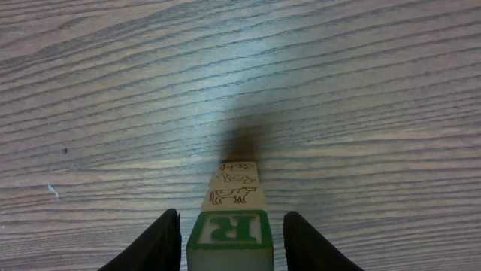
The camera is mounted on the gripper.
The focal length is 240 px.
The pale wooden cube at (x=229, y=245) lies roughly 13 mm from the fingertips.
